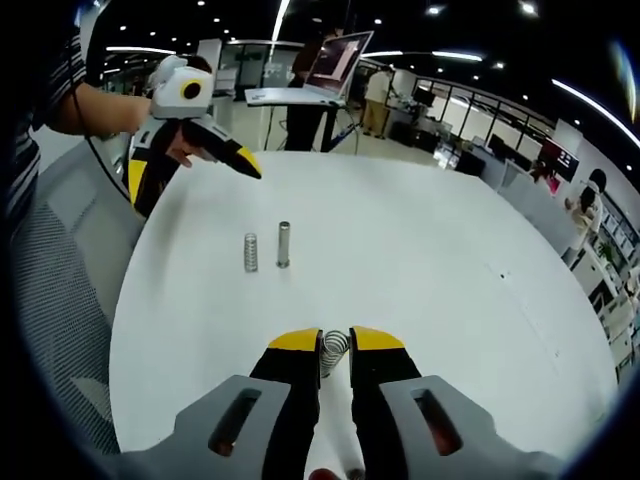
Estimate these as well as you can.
The spot at [154, 217] lies at roughly 26 centimetres from the camera.
Looking through the camera, the spring at pixel [337, 356] is about 11 centimetres away.
The camera's distance to the spot at [315, 319] comes out to 20 centimetres.
The distance from the camera to the spot at [214, 223] is 27 centimetres.
The distance from the camera to the spot at [237, 314] is 18 centimetres.
The spot at [154, 217] and the spring at pixel [337, 356] sit about 34 centimetres from each other.
In this photo, of the spot at [465, 91] and the spot at [169, 355], the one closer to the camera is the spot at [169, 355].
